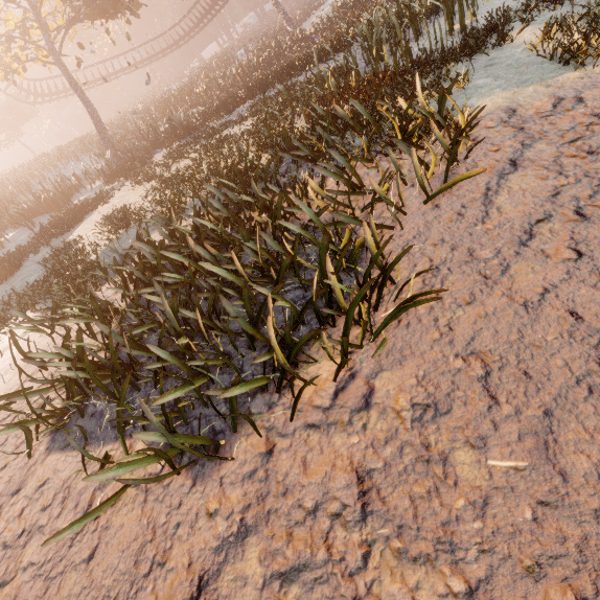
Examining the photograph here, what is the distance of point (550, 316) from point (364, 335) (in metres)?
1.32

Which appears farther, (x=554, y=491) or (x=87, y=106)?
(x=87, y=106)

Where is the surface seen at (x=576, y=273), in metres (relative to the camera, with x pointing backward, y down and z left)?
(-2.51, -0.20, -2.09)

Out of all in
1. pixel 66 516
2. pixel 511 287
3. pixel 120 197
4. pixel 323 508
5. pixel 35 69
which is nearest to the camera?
pixel 323 508

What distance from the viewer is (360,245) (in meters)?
3.34

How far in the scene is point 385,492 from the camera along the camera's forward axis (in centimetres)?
204

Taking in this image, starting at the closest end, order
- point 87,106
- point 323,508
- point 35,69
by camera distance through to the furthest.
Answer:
point 323,508 → point 87,106 → point 35,69

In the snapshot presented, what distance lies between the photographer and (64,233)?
1204 cm

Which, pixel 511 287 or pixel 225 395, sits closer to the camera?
pixel 225 395

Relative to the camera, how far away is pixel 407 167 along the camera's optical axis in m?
4.87

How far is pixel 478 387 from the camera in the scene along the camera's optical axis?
221 centimetres

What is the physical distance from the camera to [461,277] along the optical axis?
9.65ft

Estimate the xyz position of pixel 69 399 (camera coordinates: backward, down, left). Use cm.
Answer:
(-406, 120, 277)

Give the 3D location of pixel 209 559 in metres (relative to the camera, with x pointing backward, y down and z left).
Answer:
(-2.24, 1.71, 0.60)

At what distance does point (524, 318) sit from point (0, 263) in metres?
15.2

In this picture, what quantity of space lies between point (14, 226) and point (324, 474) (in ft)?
63.1

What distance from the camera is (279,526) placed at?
7.15ft

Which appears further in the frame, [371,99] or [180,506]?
[371,99]

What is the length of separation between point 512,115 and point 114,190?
14693 millimetres

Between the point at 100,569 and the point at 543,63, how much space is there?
878 centimetres

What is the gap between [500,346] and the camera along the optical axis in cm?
234

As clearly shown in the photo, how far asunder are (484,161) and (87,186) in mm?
19156

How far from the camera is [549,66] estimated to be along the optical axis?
543 centimetres
